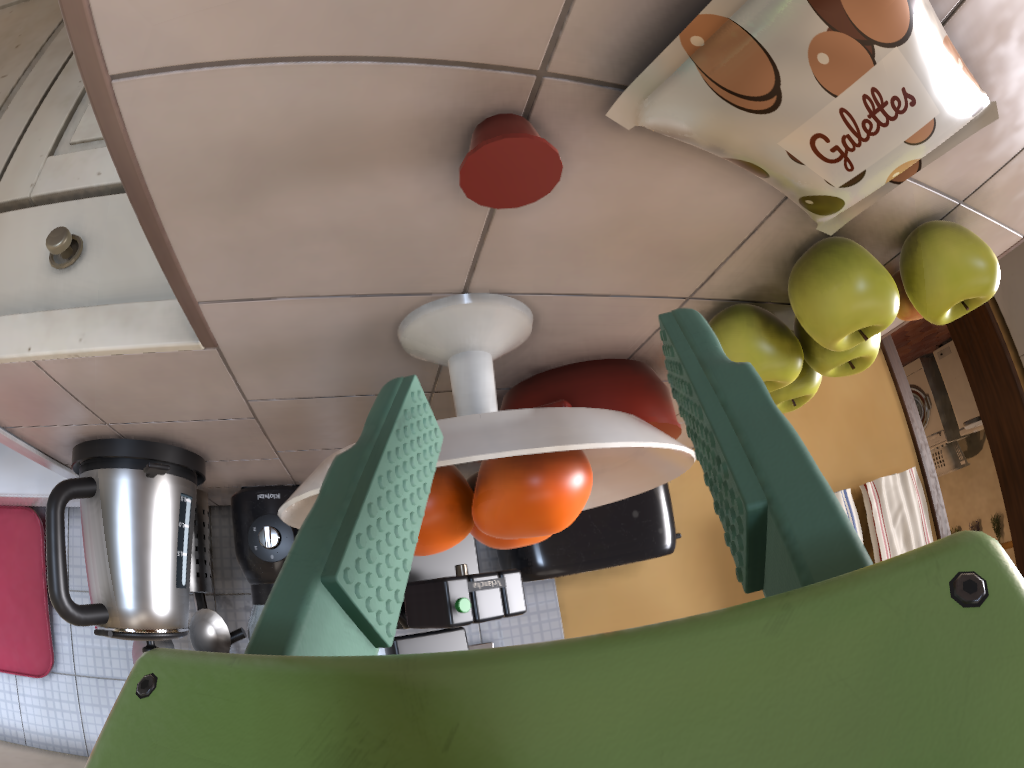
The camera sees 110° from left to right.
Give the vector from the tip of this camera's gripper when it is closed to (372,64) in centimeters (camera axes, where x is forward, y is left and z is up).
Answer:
(2.5, 6.1, 11.6)

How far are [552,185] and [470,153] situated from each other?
0.136 feet

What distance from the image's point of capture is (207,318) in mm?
308

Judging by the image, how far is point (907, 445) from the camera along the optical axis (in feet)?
4.48

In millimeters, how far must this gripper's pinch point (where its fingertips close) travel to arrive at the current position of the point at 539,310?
236

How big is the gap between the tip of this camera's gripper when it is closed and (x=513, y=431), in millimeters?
89

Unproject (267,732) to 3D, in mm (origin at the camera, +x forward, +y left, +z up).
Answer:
(43, 25, -36)

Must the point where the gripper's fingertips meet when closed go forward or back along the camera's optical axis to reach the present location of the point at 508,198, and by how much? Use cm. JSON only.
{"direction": "forward", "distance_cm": 7.8}

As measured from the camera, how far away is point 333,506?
97mm

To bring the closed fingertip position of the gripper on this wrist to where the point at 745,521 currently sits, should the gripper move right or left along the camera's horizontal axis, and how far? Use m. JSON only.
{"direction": "right", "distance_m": 0.025}

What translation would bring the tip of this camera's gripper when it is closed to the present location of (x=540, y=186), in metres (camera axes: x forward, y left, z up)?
(0.073, -0.004, 0.081)

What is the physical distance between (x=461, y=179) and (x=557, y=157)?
4.0 centimetres

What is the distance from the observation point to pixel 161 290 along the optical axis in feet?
1.21

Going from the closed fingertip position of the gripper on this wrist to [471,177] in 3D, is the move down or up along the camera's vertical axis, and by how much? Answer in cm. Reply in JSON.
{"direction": "up", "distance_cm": 8.0}

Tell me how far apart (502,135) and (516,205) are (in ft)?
0.14

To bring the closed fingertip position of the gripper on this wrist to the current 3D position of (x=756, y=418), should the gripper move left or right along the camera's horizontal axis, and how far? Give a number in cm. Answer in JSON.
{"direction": "right", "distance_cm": 3.2}

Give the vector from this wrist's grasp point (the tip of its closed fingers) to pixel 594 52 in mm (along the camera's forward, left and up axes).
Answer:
(34, -24, 126)

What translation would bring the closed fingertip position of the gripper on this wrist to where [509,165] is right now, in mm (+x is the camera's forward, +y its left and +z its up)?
(58, 10, 84)

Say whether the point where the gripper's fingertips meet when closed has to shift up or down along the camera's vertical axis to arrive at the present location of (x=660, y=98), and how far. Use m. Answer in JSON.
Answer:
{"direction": "up", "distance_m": 0.108}

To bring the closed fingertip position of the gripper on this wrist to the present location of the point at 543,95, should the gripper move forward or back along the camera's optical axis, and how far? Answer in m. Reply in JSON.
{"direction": "forward", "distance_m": 0.053}
